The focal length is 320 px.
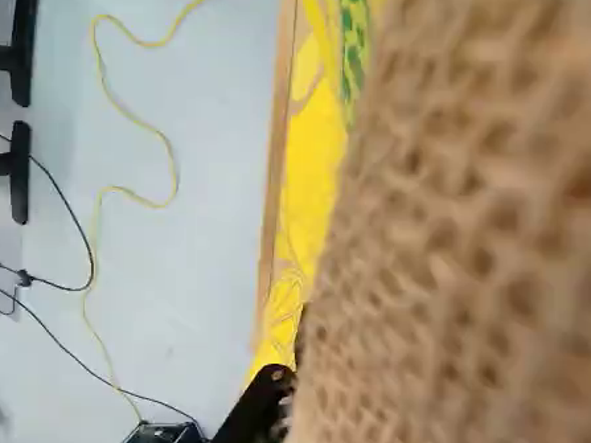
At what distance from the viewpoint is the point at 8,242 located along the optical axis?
1914mm

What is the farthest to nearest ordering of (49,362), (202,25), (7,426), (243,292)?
1. (7,426)
2. (49,362)
3. (243,292)
4. (202,25)

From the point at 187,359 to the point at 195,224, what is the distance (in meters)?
0.721

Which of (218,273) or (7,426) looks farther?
(7,426)

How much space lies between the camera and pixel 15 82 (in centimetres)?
150.2

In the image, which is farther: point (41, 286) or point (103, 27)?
point (41, 286)

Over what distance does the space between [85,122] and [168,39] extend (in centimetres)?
54.0

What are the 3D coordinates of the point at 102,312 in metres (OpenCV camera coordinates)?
(-0.983, 0.478, 1.784)

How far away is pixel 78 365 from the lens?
6.617ft

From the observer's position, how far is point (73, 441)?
234.1 cm

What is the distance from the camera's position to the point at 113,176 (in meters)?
1.500

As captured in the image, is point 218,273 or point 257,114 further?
point 218,273

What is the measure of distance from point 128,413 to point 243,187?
1648mm

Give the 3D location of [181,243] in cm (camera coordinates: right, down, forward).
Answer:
(-48.2, 10.2, 146.4)

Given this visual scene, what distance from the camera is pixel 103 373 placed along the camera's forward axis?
6.385ft

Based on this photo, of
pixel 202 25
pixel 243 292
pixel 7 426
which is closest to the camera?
pixel 202 25

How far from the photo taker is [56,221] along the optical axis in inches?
67.45

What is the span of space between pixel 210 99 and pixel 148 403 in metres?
1.684

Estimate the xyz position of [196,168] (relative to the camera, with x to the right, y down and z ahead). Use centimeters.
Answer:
(-37.9, -20.4, 133.6)

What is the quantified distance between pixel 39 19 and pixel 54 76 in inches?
8.19

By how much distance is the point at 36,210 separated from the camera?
1744 mm

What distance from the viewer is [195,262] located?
1465mm

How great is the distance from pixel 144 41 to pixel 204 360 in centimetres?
137.0
